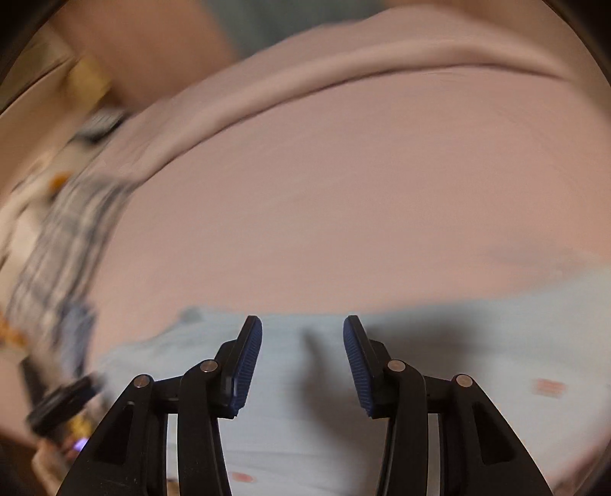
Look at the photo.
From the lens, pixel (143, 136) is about 71.5 centimeters away.
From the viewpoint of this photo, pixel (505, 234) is 13.4 centimeters away.
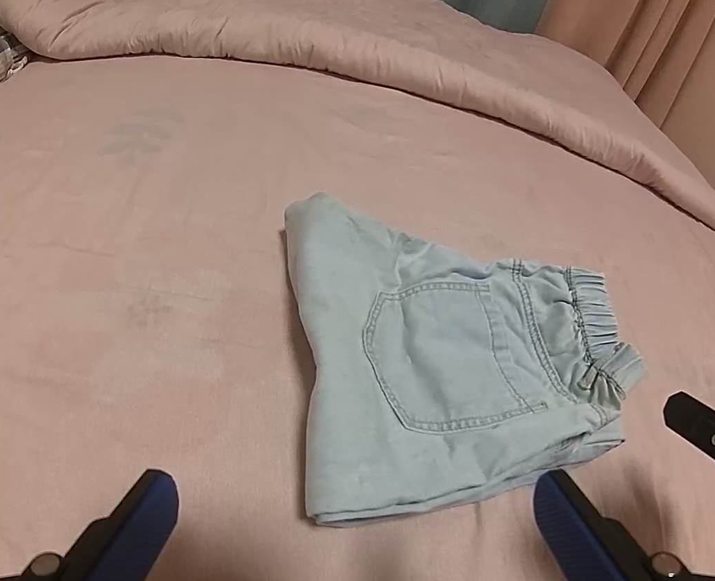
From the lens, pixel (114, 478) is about 18.1 centimeters away.
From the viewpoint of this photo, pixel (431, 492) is 19.7 centimeters away.
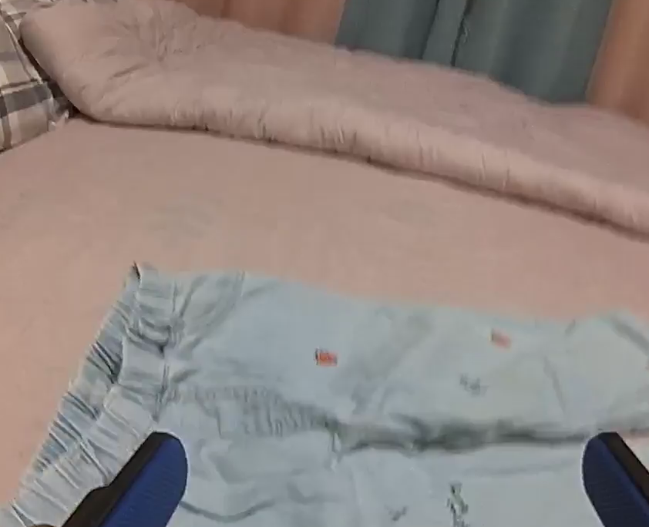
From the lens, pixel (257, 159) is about 70.0 centimeters away.
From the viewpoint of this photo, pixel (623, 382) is 35.8 centimeters away.
